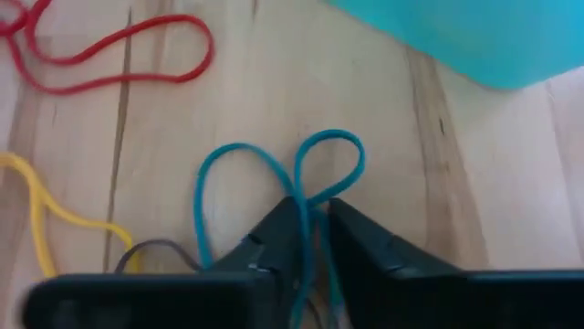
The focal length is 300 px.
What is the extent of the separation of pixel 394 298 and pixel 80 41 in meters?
0.150

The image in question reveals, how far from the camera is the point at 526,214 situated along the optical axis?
110 mm

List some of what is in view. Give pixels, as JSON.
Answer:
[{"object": "blue rubber band", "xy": [228, 174]}]

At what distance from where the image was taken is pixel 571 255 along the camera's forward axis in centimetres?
10.7

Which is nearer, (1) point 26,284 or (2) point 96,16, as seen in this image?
(1) point 26,284

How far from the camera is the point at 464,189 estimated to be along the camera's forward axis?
0.112 m

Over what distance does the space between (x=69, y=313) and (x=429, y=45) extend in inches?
5.43

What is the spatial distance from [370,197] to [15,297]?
0.132 meters

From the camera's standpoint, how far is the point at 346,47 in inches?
4.88

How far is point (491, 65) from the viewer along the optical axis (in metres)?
0.116

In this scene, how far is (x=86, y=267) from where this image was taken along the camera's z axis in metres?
0.105

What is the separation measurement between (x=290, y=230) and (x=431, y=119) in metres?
0.077

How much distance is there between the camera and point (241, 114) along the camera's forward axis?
0.117 meters

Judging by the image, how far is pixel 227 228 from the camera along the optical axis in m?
0.108

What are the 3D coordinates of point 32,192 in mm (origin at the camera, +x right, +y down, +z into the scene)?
(-98, 11, 111)

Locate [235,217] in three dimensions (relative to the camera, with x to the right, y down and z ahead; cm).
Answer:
(-2.0, 2.0, 10.9)
